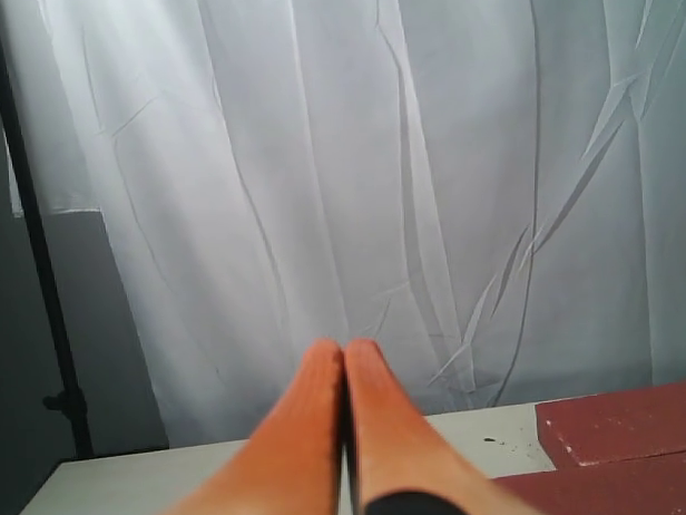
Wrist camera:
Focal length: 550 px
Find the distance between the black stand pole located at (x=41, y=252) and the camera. About 0.735 m.
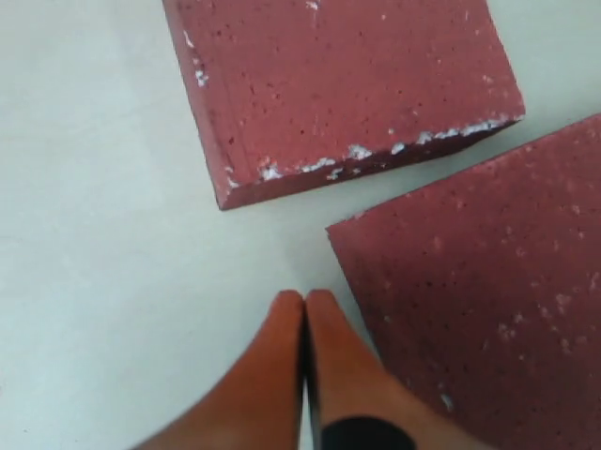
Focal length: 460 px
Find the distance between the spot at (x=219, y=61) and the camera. About 0.156 m.
